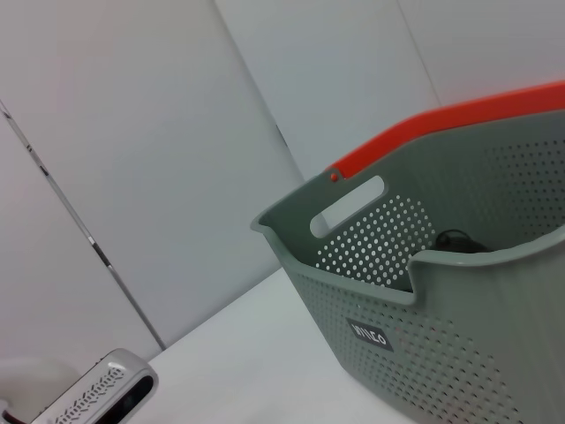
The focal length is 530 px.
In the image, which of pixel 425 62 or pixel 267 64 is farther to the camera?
pixel 267 64

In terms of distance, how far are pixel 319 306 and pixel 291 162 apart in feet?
1.696

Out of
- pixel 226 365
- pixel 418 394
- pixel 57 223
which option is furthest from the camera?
pixel 57 223

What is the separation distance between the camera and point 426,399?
0.412 metres

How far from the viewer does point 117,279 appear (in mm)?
887

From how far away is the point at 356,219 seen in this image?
2.055 feet

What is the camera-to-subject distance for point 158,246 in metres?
0.908

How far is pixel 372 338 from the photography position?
43.2cm

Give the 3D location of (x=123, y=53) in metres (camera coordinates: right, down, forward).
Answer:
(-0.263, -0.256, 0.859)

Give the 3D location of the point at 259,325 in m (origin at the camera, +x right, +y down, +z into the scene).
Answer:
(-0.044, 0.168, 0.807)

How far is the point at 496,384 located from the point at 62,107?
29.20 inches

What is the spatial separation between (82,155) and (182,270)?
0.249m

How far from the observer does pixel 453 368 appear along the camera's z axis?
13.99 inches

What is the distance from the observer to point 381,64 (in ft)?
2.209

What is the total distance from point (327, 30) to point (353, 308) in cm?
43.8

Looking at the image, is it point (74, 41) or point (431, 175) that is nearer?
point (431, 175)

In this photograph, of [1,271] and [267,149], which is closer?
[1,271]

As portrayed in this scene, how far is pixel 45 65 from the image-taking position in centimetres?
81.6

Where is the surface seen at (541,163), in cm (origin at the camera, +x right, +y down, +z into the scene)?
(24.5, -4.9, 52.1)

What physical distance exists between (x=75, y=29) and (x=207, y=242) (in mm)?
396

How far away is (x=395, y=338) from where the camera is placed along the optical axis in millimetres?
396

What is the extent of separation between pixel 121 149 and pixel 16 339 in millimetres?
335

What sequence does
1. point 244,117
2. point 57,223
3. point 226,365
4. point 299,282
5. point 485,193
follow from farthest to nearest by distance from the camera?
point 244,117 → point 57,223 → point 226,365 → point 485,193 → point 299,282
